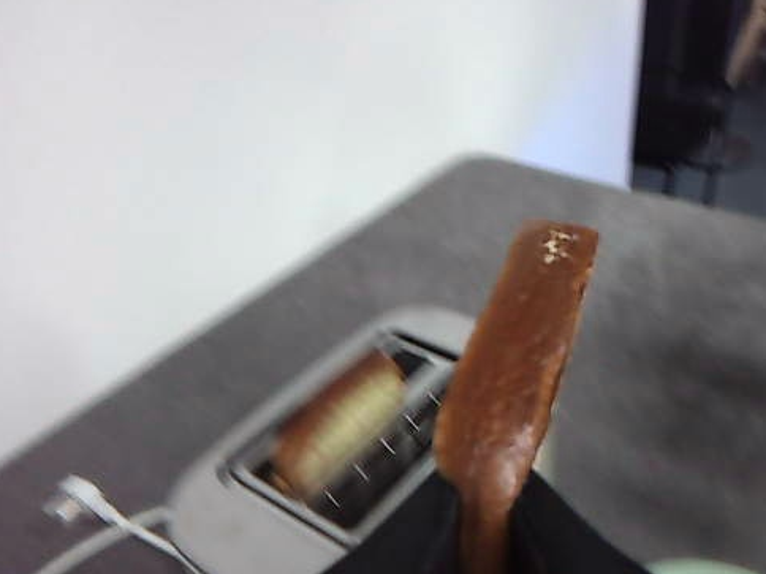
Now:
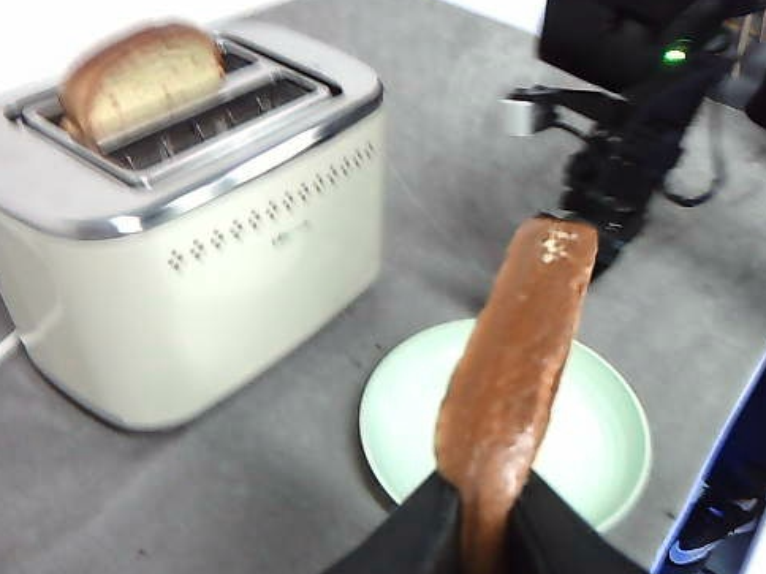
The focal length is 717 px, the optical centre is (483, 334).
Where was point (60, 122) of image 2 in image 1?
[267, 477]
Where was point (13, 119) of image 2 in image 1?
[224, 477]
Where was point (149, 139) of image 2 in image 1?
[351, 484]
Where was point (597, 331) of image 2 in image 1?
out of view
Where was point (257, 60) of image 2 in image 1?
[429, 357]
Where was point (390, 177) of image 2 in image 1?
hidden
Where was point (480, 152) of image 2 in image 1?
[617, 343]
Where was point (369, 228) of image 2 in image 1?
hidden
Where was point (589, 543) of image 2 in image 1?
on the gripper
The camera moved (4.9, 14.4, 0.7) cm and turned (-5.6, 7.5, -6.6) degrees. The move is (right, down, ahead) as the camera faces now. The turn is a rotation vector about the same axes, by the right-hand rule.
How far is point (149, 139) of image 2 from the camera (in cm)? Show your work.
In image 1: (351, 484)
Lens distortion: small
With the camera's turn undone = (351, 484) rotated by (5.6, -7.5, 6.6) degrees = (241, 394)
Parallax in y = 394 - 139 = 255 px
Pixels from centre = 394 - 334 = 60 px
Depth = (focal length · move down - pixels from centre · move ahead) / parallax = (717 · 14.4 - 60 · 0.7) / 255 = (10324.8 - 42) / 255 = 10282.8 / 255 = 40.3 cm
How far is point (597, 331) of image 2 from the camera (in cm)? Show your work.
In image 1: out of view, so can't triangulate
Depth ≈ 60.2 cm
